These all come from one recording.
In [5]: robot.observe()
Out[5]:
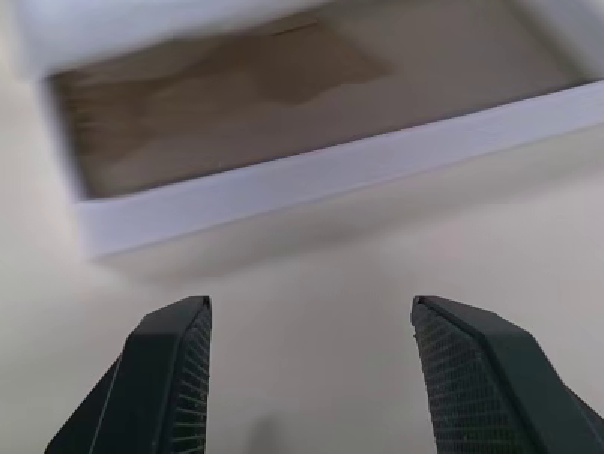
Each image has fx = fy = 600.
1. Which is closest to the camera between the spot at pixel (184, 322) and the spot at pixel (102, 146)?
the spot at pixel (184, 322)
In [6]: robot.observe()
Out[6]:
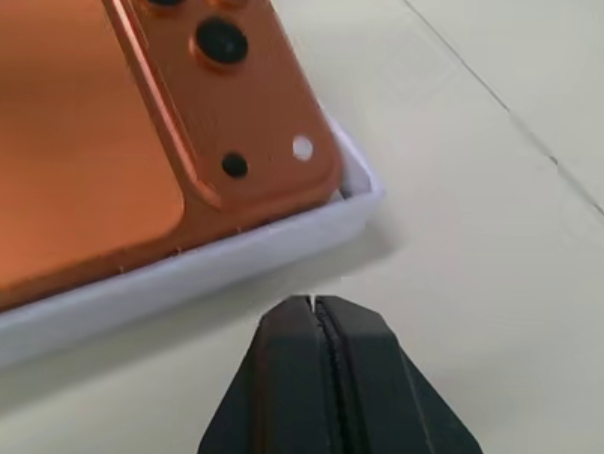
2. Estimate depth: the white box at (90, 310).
0.126 m
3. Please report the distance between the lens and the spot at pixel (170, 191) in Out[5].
0.154 m
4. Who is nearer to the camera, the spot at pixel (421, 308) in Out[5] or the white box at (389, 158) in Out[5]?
the spot at pixel (421, 308) in Out[5]
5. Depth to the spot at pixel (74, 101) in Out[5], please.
0.170 m
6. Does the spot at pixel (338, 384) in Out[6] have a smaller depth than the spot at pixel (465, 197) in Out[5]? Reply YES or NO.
YES
